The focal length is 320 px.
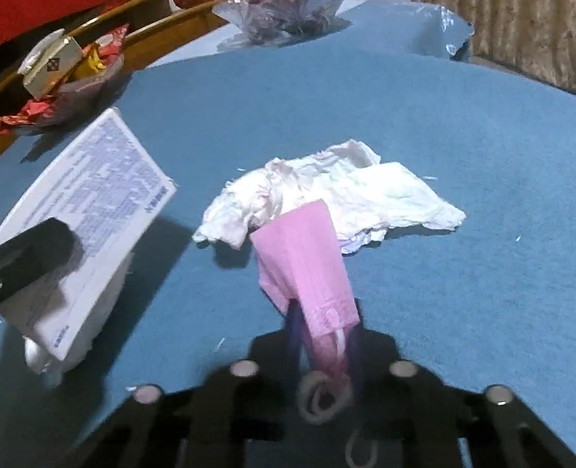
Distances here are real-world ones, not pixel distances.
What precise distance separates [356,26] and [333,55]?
0.24 meters

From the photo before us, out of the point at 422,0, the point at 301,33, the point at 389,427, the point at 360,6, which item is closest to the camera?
the point at 389,427

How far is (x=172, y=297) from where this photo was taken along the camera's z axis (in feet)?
0.54

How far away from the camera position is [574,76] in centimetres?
104.0

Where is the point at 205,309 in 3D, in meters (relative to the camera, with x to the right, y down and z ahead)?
(-0.042, 0.038, 0.155)

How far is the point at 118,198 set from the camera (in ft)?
0.41

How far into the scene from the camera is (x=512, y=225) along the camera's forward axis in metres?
0.14

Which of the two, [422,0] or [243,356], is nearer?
[243,356]

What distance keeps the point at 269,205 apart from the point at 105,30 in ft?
3.95

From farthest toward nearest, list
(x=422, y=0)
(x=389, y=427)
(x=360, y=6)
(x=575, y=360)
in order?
(x=422, y=0), (x=360, y=6), (x=575, y=360), (x=389, y=427)

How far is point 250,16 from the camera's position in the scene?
425 mm

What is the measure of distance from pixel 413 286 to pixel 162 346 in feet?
0.41

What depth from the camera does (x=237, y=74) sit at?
35.8 centimetres

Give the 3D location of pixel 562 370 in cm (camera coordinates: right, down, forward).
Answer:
(11.7, 6.1, 8.9)

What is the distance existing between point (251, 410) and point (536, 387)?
11.6 centimetres

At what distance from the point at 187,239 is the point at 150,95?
33.0 cm

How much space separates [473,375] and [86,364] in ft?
0.65

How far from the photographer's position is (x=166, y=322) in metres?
0.15

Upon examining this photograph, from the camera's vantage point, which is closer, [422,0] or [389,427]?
[389,427]

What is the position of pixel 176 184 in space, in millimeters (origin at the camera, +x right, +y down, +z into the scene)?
(-87, -38, 234)

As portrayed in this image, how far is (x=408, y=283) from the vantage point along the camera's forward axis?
0.457 feet

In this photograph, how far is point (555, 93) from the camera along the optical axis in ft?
0.66
